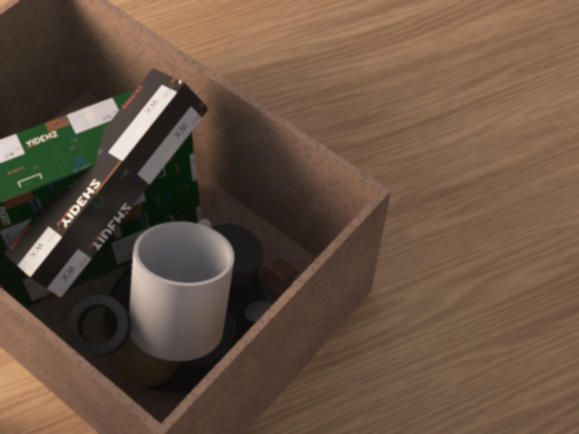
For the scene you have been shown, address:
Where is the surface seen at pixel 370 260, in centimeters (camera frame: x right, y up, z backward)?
(7.0, -3.8, -82.7)

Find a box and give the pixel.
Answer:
(108, 182)

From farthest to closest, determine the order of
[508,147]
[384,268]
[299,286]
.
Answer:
[508,147], [384,268], [299,286]

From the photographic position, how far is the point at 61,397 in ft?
2.688

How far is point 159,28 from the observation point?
1.065 metres

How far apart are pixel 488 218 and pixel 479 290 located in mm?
82

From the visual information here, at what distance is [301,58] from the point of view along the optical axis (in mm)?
1046

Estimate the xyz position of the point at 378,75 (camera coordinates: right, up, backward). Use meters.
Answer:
(0.096, 0.153, -1.035)

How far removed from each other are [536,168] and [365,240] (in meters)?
0.282

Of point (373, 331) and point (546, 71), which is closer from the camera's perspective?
point (373, 331)

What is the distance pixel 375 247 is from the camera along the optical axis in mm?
815

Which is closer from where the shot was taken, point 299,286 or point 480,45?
point 299,286

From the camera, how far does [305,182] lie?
2.699 ft

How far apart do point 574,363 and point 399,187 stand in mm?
239

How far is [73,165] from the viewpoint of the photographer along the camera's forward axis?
2.488 feet

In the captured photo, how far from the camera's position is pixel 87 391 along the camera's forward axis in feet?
2.351

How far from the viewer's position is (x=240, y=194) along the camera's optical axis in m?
0.930

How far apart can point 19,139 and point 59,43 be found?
19.3 cm
